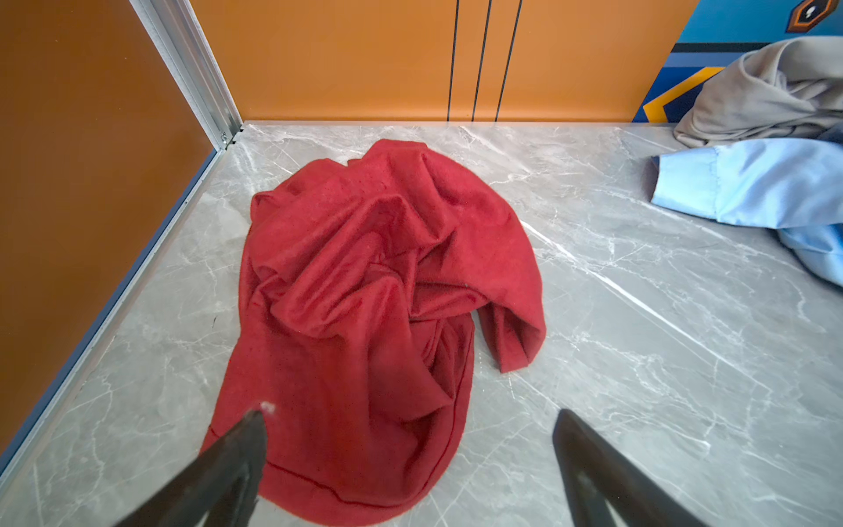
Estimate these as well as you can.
- the 3d offset from hand to the red cloth at (x=387, y=244) in hand frame
Report lengths in centimeters.
- 1.4 cm left, 0.6 cm up, 12.2 cm forward
